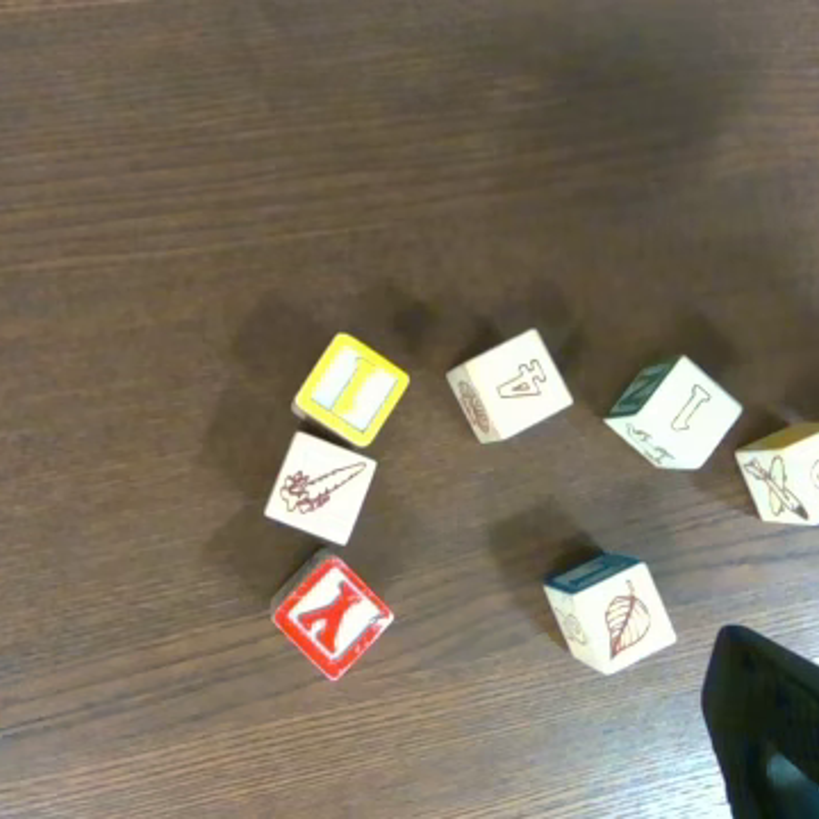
The plain pale cube at (806, 469) and the red drawing at (299, 485) differ in distance from the gripper's fingertips, and the farther object is the plain pale cube.
Horizontal move in the image needed to bring the red-bordered cube at (331, 613) to the plain pale cube at (806, 469): right.
Carrying the yellow-faced cube at (351, 394) to the plain pale cube at (806, 469) means a horizontal move to the right in the frame.
For the red-bordered cube at (331, 613) versus the red drawing at (299, 485) in the camera frame, the vertical direction is down.
The yellow-faced cube at (351, 394) is the target; the vertical direction the red-bordered cube at (331, 613) needs to travel in the image is up.
